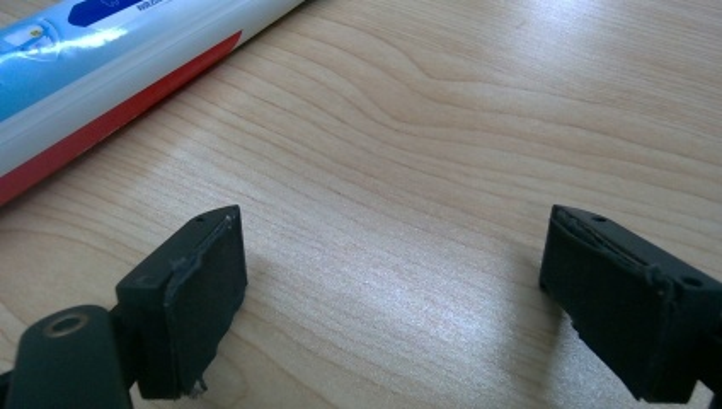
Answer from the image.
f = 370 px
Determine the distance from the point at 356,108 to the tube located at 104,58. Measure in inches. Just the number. 3.1
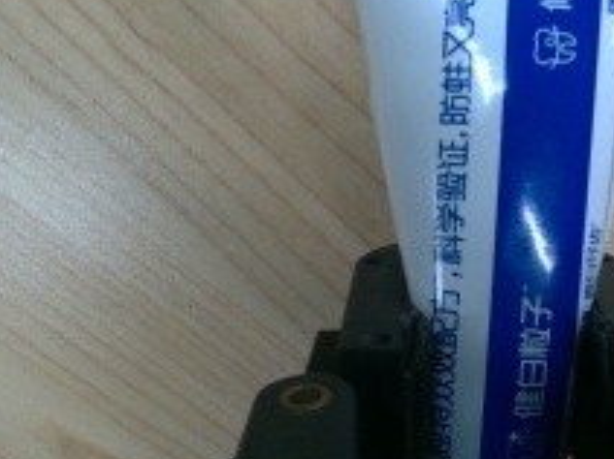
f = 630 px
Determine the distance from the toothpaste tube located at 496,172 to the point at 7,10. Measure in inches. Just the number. 3.8
